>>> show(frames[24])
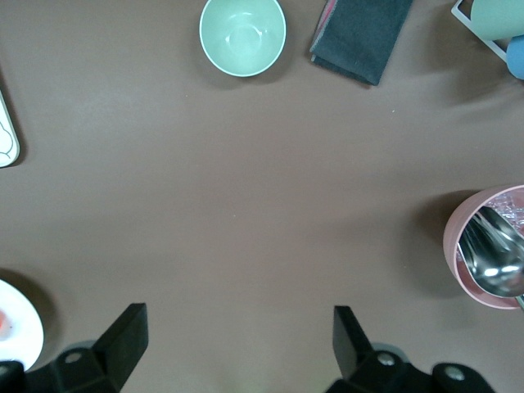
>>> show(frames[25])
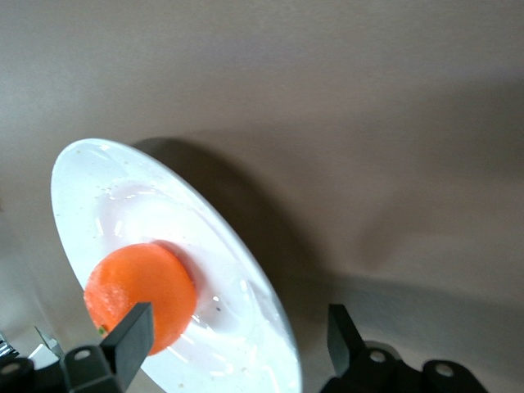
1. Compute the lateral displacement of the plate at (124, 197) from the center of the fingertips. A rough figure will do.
Left 0.09 metres
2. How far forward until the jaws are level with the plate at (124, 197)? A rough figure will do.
0.07 metres
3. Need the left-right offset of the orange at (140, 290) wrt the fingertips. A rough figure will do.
Left 0.07 metres
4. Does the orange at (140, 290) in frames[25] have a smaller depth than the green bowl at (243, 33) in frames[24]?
Yep
